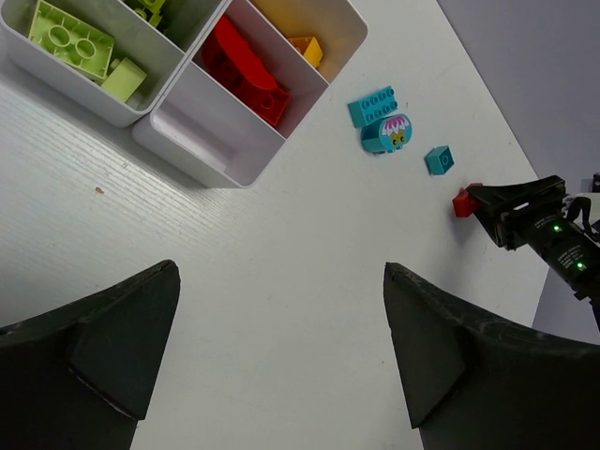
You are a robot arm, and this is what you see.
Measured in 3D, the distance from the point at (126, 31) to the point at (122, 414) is 0.247 m.
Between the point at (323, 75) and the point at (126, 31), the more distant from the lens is the point at (323, 75).
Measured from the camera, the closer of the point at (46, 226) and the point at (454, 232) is the point at (46, 226).
